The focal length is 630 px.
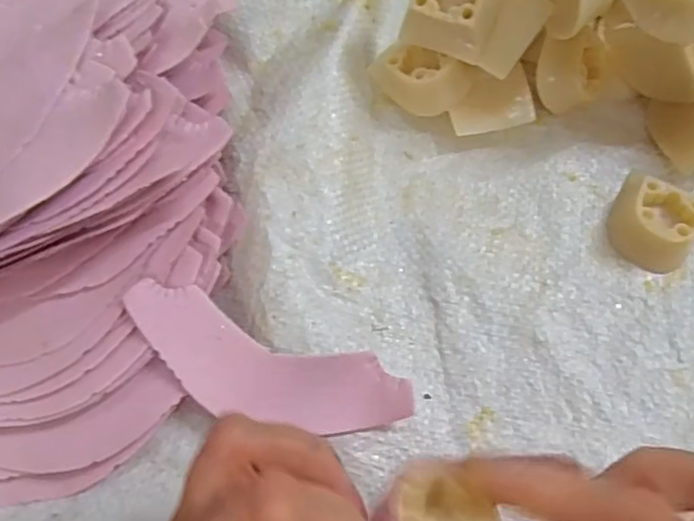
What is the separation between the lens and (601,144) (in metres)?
0.31

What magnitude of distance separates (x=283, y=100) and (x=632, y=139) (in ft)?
0.56

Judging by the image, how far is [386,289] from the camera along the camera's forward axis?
27.8 centimetres

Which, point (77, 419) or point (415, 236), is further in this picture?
point (415, 236)

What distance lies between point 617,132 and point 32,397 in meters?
0.29

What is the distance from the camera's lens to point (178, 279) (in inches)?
10.13

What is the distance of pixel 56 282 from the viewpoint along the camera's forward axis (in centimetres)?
24.9

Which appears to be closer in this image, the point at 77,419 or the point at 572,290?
the point at 77,419

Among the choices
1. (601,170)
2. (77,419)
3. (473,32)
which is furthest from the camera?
(601,170)

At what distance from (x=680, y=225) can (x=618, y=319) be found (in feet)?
0.16

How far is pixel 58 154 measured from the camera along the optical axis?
22.1 centimetres

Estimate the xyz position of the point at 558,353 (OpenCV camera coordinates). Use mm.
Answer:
(91, 40, 269)

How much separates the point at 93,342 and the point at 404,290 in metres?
0.13

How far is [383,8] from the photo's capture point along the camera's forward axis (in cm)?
32.6

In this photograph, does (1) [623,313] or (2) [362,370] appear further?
(1) [623,313]

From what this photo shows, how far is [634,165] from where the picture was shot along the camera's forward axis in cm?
30.5

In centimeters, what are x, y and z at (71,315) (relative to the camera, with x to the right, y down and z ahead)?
(-10.8, 2.2, 25.1)

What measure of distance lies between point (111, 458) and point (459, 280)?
159 mm

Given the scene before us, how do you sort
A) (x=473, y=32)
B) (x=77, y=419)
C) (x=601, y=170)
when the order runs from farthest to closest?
(x=601, y=170), (x=473, y=32), (x=77, y=419)

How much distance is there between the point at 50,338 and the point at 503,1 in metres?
0.24

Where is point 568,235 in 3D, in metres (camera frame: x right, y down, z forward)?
(0.102, -0.011, 0.290)

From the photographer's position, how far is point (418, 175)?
30.1 cm

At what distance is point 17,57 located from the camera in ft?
0.80
